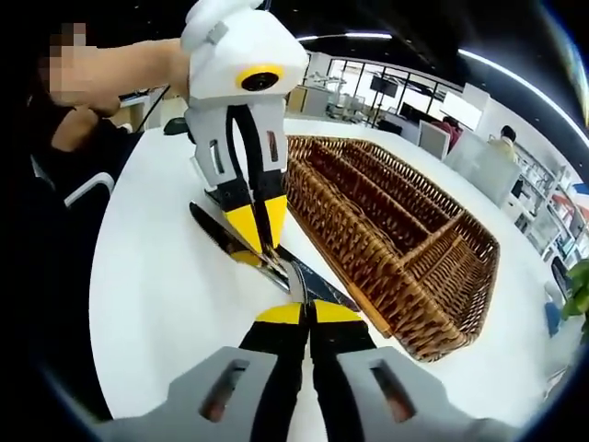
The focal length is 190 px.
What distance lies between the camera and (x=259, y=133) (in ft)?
0.462

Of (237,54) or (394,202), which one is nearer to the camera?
(237,54)

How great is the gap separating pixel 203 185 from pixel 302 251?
163mm

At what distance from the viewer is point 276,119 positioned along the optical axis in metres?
0.143

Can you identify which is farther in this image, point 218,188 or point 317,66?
point 317,66

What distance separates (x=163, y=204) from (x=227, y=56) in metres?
0.195

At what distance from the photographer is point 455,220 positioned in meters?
0.212

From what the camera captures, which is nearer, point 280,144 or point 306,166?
point 280,144

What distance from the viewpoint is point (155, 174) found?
0.236 metres

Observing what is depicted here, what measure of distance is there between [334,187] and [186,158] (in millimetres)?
259

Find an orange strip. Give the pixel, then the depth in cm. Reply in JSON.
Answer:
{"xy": [374, 315], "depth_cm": 14.2}

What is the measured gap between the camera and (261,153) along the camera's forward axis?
146mm

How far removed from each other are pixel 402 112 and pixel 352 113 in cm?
142.8

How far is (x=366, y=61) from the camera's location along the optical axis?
13.743ft

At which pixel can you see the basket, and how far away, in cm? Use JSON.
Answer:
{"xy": [368, 276], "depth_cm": 15.2}

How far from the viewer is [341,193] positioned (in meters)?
0.278

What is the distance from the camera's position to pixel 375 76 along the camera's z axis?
3045 mm

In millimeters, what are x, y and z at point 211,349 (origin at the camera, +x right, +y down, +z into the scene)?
(-65, 94, 100)

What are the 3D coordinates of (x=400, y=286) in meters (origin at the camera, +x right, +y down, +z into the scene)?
(0.071, 0.053, 0.125)
